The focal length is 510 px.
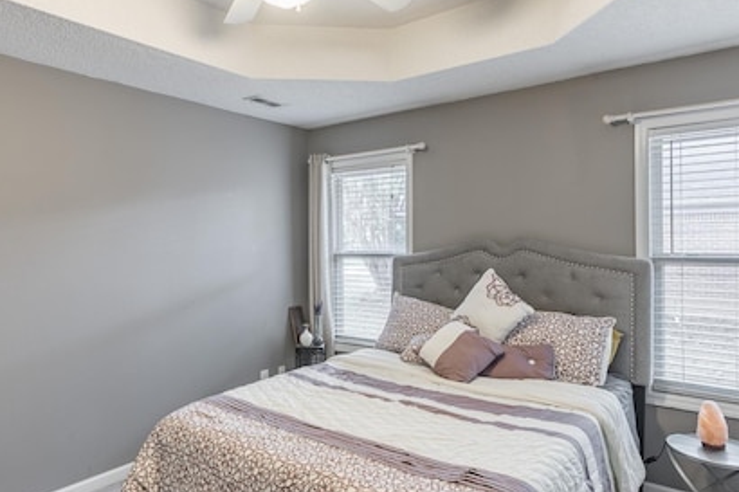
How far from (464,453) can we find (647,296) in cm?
175

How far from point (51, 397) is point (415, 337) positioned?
7.04ft

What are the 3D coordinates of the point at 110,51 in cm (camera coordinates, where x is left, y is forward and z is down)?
(134, 260, -100)

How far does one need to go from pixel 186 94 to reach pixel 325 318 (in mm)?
2013

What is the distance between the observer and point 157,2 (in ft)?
8.53

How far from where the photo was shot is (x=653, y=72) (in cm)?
308

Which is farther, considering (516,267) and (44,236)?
(516,267)

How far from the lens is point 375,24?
10.5 ft

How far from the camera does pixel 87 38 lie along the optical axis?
7.99 feet

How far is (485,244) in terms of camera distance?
3.53 meters

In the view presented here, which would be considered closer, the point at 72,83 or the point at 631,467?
the point at 631,467

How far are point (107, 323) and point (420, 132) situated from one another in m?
2.55

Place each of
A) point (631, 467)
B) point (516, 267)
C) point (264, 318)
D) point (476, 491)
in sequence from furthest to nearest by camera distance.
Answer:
point (264, 318) → point (516, 267) → point (631, 467) → point (476, 491)

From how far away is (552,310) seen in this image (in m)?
3.20

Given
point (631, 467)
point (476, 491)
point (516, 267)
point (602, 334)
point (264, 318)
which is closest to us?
point (476, 491)

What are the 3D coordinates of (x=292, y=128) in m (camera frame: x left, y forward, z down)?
(0.67, 4.39, -0.98)

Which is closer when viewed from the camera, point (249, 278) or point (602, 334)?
point (602, 334)

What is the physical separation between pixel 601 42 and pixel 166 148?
8.50ft

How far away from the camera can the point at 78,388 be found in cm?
281

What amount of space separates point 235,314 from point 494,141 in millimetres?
2229

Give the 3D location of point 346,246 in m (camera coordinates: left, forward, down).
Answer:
(0.21, 4.37, 0.01)

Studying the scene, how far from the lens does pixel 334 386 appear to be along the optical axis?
2535 mm

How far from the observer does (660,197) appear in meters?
3.05
